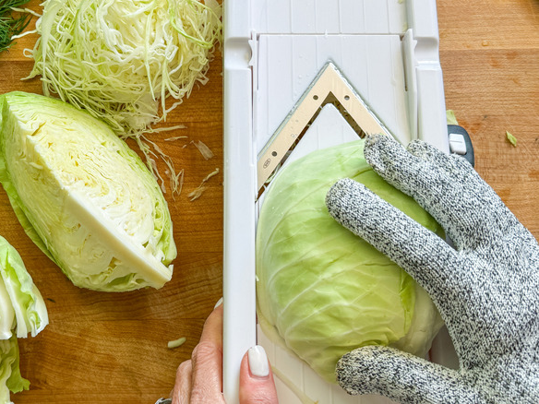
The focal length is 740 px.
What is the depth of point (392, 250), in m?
0.429
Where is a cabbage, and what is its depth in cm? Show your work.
Position in the image: (334, 267)
Edges: (293, 162), (364, 345)
Span in pixels = √((364 - 293)² + (345 - 162)²) = 196 px
Actual span ≈ 12.0 cm
Depth = focal length × actual span / span in pixels = 740 × 12.0 / 196 = 45.3 cm
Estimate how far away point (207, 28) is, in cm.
58.1
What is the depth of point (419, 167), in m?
0.442
